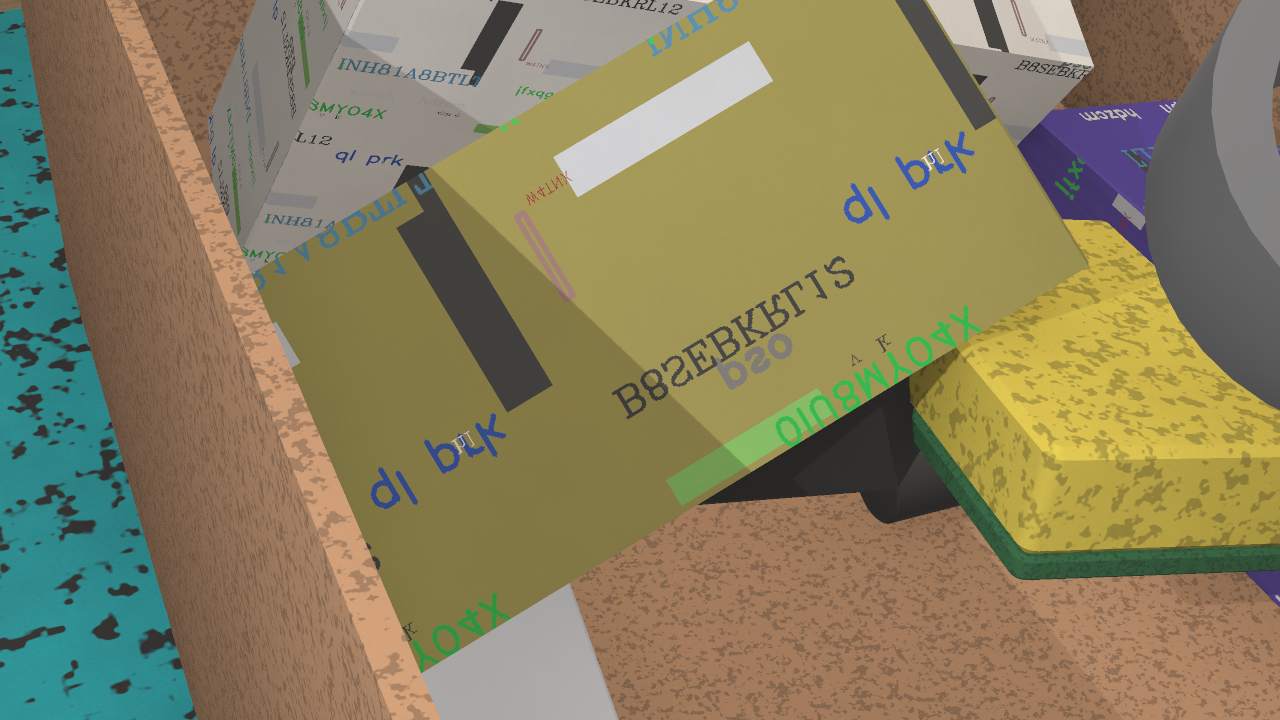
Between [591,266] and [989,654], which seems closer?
[591,266]

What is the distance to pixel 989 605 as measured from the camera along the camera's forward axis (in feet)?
1.74

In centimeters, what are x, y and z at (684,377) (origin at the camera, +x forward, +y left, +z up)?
(40.2, -0.9, -0.4)

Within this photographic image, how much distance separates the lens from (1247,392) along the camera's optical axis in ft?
1.35

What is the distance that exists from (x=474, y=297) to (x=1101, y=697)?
214 mm

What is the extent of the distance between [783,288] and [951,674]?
0.15 metres

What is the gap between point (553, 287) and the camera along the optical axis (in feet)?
1.32

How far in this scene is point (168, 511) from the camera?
17.25 inches

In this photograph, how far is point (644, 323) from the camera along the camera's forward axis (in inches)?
15.85

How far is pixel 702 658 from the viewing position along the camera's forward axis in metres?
0.51

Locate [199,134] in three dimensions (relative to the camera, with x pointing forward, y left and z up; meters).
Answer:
(0.635, 0.149, 0.076)

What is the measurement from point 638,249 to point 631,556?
15.9 centimetres

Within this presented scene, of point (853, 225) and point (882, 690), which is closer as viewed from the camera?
point (853, 225)

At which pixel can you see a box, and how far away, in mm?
(652, 293), 403 mm

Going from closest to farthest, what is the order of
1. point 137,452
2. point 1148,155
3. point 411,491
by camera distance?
point 411,491 → point 137,452 → point 1148,155

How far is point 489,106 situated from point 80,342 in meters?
0.21

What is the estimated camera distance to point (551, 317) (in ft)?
1.32

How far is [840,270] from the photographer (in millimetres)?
405
